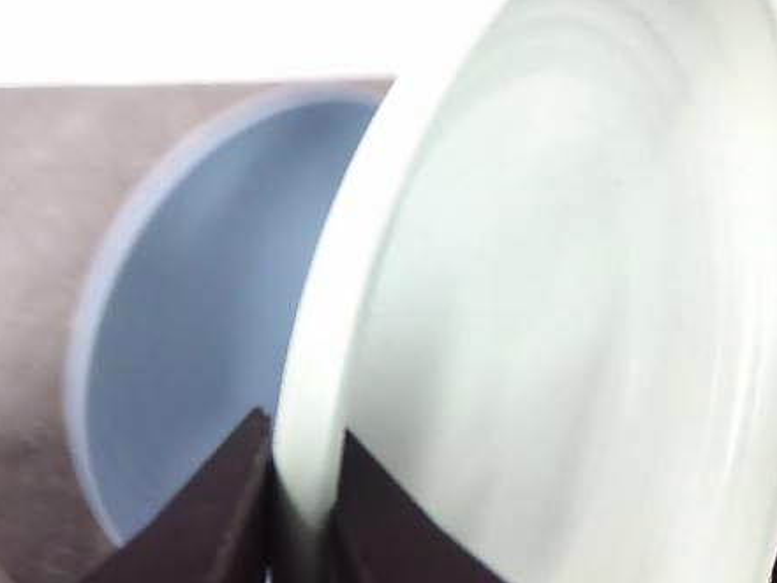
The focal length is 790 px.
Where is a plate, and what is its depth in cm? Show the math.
Position in the image: (196, 277)
Edge pixels: (113, 542), (264, 96)
Apparent size = √((264 − 113)² + (542 − 96)²) = 471 px
Physical size ≈ 16.6 cm
Distance from the camera = focal length × physical size / apparent size = 790 × 16.6 / 471 = 27.8 cm
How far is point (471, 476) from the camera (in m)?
0.156
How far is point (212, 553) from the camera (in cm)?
8.2
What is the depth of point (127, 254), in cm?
26.7
